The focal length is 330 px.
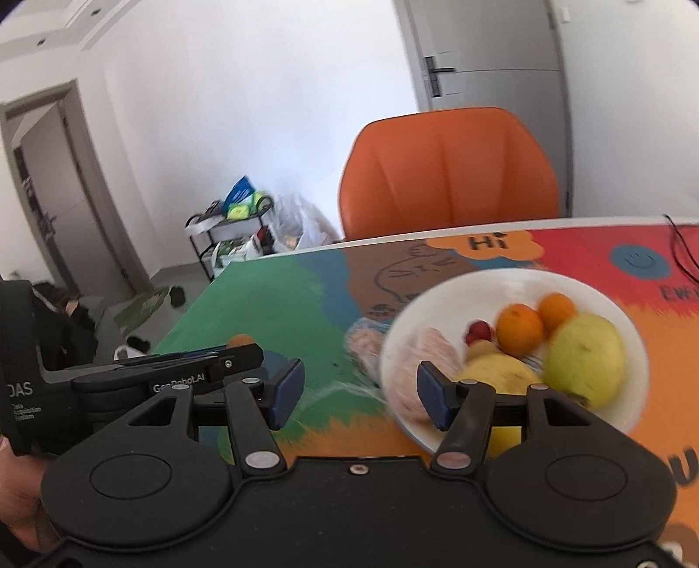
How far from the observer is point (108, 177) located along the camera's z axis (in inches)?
76.66

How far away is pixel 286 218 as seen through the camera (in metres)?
1.81

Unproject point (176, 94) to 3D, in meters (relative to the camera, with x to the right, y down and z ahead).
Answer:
(-1.224, -1.292, 1.636)

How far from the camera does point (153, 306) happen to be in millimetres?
2134

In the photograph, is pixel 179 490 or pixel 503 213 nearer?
pixel 179 490

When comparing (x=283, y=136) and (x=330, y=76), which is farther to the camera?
(x=283, y=136)

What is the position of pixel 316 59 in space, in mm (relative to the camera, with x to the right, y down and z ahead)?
(-240, -1255, 1461)

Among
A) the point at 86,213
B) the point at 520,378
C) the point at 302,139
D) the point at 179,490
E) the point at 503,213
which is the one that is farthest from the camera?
the point at 86,213

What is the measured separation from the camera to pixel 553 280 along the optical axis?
25.9cm

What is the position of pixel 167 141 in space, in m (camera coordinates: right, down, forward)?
(-1.371, -1.042, 1.848)

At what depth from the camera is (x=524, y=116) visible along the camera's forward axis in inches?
56.92

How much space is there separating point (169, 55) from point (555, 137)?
2.48 m

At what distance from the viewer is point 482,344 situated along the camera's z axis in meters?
0.23

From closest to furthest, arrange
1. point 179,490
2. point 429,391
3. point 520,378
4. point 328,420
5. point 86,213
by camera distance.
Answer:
point 179,490, point 429,391, point 520,378, point 328,420, point 86,213

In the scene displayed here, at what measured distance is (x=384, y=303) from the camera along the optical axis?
356 millimetres

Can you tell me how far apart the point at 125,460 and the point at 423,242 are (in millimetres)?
446

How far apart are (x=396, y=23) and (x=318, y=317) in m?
1.71

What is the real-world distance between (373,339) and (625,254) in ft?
1.14

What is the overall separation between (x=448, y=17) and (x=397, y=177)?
4.380 feet

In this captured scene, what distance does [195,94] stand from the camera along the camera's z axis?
64.33 inches

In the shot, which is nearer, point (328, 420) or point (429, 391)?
point (429, 391)

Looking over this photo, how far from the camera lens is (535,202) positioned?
58.0cm

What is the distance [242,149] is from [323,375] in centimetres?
195.1
